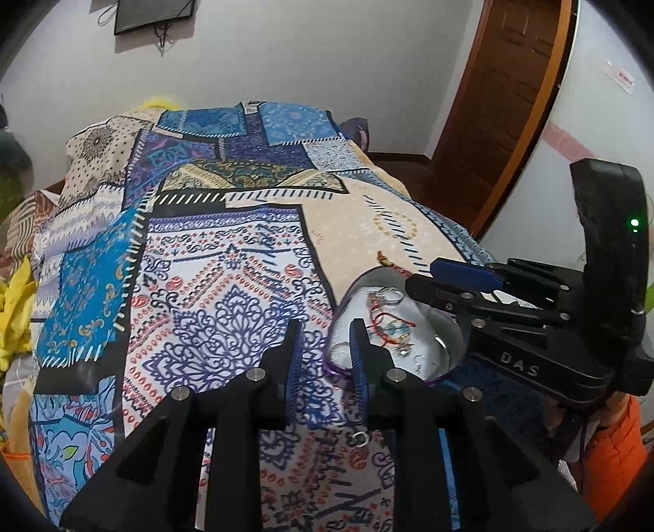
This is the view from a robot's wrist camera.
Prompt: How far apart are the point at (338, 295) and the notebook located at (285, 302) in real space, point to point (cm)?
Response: The camera can't see the notebook from here.

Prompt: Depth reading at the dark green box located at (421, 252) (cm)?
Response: I'd need a view that shows the dark green box, and this one doesn't.

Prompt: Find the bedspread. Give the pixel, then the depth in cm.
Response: (229, 254), 21.5 cm

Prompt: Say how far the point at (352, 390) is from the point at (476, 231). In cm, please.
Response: approx. 122.6 cm

